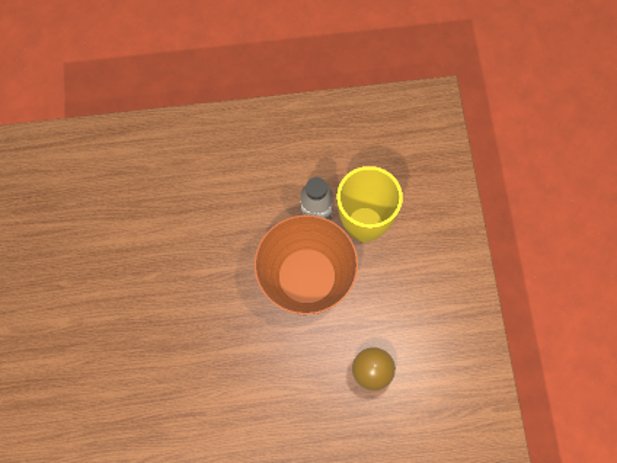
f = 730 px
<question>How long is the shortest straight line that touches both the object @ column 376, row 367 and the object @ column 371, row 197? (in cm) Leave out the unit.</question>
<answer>15.7</answer>
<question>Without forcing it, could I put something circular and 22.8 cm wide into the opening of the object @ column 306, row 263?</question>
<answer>No.</answer>
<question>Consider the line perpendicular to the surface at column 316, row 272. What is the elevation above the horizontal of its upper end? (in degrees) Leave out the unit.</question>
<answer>90</answer>
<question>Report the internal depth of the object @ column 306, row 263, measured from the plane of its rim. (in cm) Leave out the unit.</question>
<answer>6.5</answer>
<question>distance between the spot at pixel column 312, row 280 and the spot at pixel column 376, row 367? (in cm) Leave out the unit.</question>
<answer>17.4</answer>
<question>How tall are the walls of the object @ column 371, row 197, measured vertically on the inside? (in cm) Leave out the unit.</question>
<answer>11.1</answer>
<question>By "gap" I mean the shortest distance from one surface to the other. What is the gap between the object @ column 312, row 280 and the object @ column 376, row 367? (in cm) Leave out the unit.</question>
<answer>7.4</answer>
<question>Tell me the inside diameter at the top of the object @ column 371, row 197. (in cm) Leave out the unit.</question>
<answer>8.1</answer>
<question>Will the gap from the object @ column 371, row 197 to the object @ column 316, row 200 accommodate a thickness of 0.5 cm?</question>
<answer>Yes.</answer>
